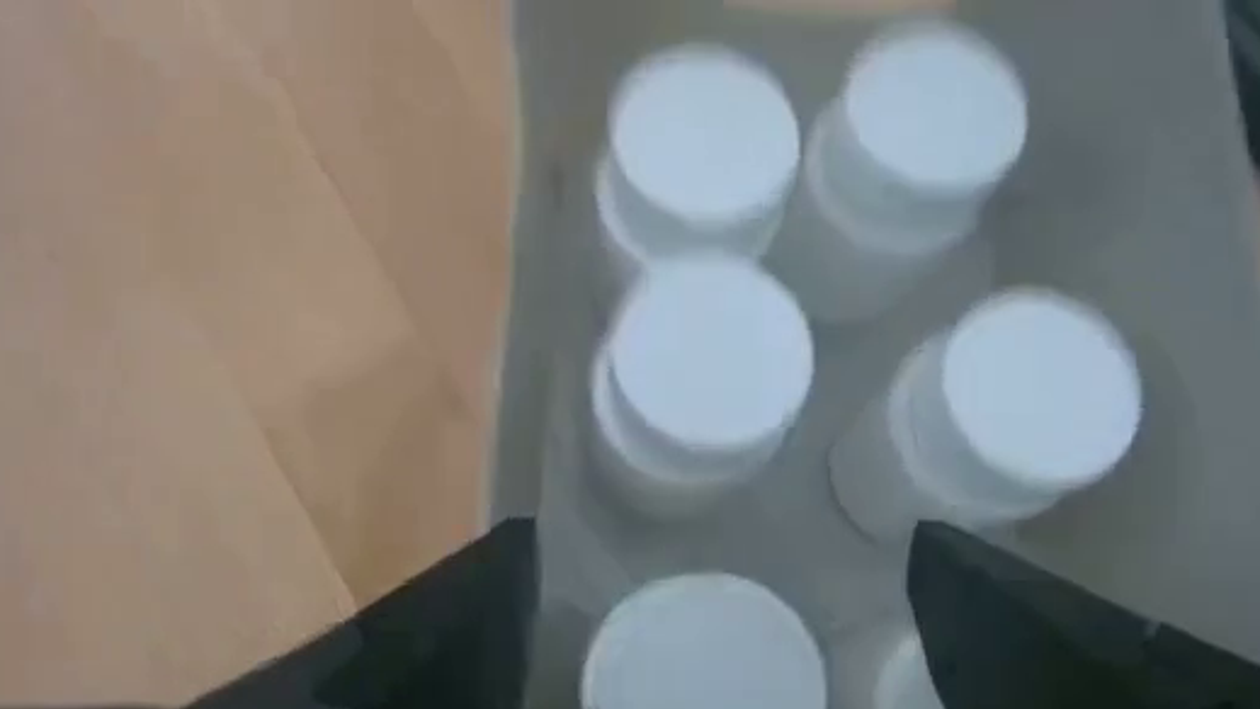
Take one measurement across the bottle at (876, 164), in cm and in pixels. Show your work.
Real size ≈ 4.1 cm
Edge pixels: (814, 126), (975, 226)
Size in the image = sqrt((975 - 814)^2 + (226 - 126)^2) = 190 px
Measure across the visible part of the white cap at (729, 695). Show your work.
Real size ≈ 3.9 cm
Edge pixels: (581, 695), (824, 695)
Size in the image = 824 - 581 = 243 px
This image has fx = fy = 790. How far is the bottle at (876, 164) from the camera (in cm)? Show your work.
Distance from the camera = focal length * real size / size in the image = 790 * 4.1 / 190 = 17.0 cm
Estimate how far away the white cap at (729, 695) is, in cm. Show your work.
Distance from the camera = focal length * real size / size in the image = 790 * 3.9 / 243 = 12.7 cm
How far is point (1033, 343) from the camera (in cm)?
14.4
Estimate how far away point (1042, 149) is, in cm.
20.0
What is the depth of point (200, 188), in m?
0.22
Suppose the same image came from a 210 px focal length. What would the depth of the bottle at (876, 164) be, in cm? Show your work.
Distance from the camera = focal length * real size / size in the image = 210 * 4.1 / 190 = 4.5 cm
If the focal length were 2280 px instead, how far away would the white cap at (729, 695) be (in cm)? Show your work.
Distance from the camera = focal length * real size / size in the image = 2280 * 3.9 / 243 = 36.6 cm
